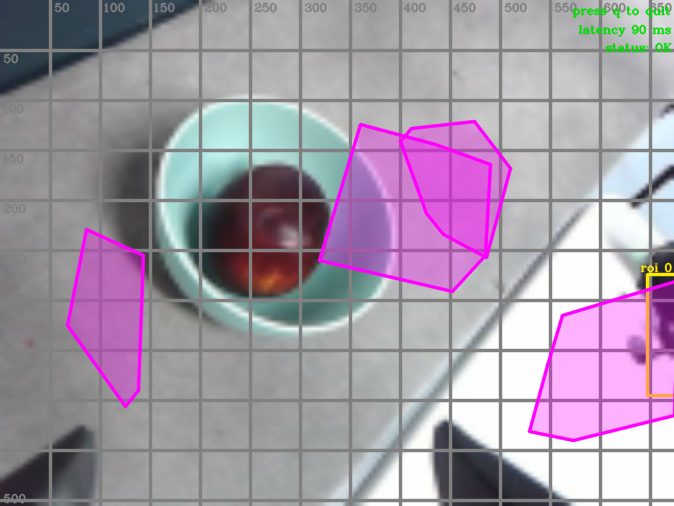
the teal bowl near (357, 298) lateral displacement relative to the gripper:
right by 42 millimeters
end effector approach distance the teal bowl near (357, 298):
204 millimeters
